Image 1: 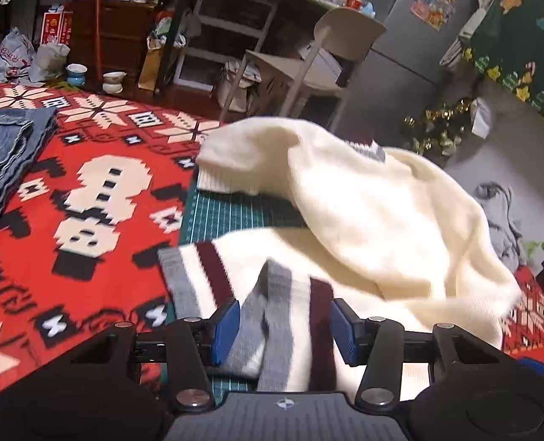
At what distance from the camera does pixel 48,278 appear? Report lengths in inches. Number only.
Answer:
6.4
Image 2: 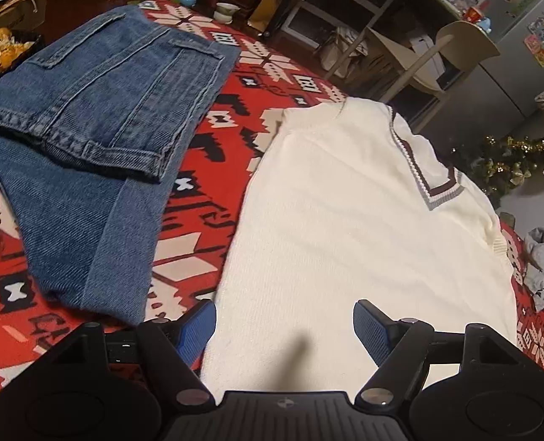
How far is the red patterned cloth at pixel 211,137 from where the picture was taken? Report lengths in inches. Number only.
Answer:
10.4
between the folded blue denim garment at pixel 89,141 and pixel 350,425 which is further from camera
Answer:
folded blue denim garment at pixel 89,141
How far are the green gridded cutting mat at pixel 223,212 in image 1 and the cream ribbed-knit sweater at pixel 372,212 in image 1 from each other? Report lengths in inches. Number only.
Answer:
4.9
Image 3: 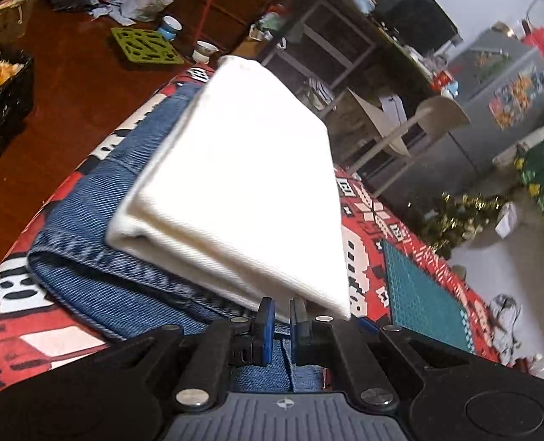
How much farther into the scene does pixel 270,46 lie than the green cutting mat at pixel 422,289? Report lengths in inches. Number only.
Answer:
38.4
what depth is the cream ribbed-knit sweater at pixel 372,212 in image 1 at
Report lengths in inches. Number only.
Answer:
9.8
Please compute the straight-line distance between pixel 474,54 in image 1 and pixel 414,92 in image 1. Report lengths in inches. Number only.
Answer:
18.7
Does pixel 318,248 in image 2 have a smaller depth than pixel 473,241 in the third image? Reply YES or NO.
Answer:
YES.
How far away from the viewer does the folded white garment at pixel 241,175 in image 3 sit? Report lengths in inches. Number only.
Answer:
6.8
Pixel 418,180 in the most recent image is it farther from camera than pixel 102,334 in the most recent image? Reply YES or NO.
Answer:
YES.
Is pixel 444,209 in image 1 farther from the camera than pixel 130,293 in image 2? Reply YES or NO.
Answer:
YES.
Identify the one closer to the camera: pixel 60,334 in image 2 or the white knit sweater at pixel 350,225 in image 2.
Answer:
pixel 60,334 in image 2
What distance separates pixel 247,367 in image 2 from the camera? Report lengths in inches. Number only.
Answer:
6.8
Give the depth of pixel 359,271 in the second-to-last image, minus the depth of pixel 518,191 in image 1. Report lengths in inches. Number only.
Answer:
-31.6
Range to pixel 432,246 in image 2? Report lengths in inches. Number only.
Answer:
12.9
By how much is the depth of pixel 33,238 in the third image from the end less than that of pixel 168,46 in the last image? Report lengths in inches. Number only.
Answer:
43.3
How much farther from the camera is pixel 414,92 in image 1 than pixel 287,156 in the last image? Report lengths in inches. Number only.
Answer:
51.9
